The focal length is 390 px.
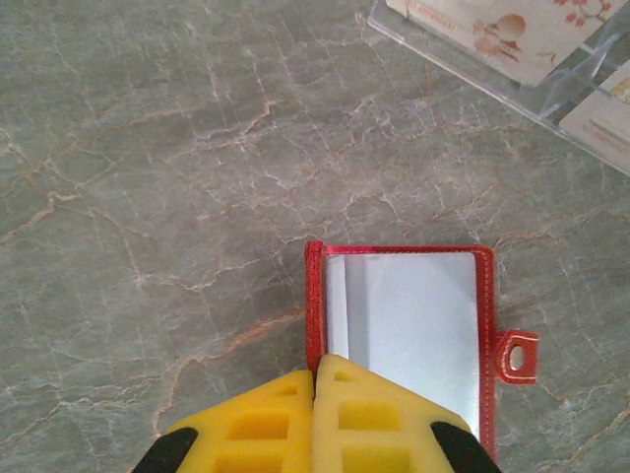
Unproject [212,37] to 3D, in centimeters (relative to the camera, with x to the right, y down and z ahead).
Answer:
(-4.7, -9.5, 18.4)

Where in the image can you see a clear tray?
(512, 94)

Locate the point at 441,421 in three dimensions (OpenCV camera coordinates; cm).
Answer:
(2.2, 3.0, 6.3)

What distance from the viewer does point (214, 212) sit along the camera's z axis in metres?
0.178

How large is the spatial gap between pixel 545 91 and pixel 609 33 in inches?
1.30

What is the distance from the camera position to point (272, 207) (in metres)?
0.180

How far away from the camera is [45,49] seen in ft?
0.580

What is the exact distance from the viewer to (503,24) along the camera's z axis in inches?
6.84

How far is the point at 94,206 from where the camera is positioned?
174 millimetres

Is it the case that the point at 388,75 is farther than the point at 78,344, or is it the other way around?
the point at 388,75

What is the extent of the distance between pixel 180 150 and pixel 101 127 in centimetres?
3.7

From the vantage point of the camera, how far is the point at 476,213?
0.188m

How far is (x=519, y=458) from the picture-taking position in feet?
0.597

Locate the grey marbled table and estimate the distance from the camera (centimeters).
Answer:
(148,197), 17.6 centimeters

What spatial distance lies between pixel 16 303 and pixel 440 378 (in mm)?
191

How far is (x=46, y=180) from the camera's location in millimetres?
173

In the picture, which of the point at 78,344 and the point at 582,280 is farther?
the point at 582,280

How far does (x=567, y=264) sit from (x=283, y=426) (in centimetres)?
18.0
